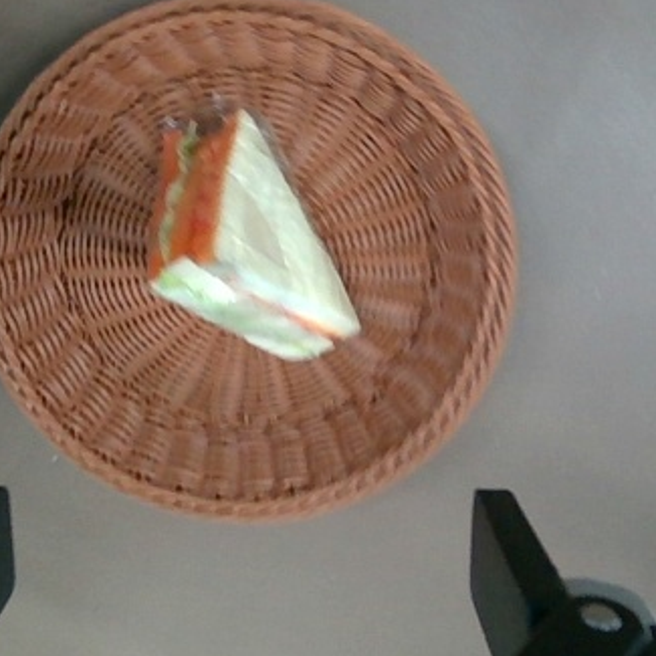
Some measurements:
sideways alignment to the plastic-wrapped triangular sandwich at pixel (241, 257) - 1.5 centimeters left
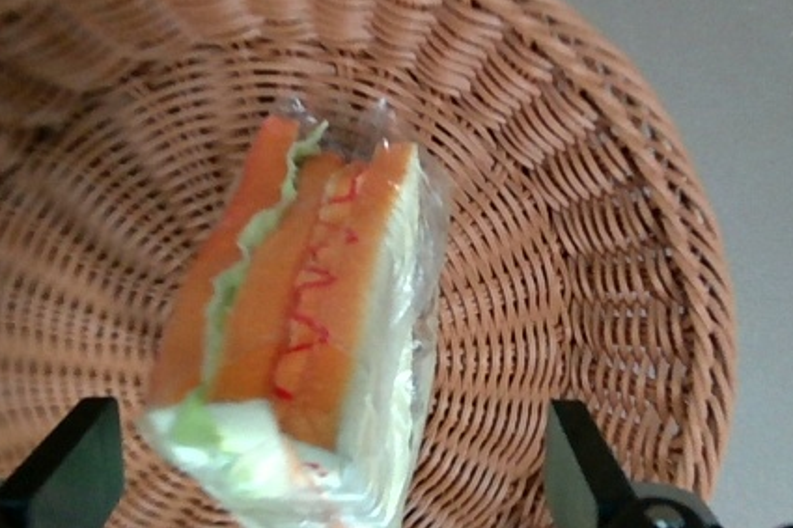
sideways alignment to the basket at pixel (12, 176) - 11.2 centimeters left
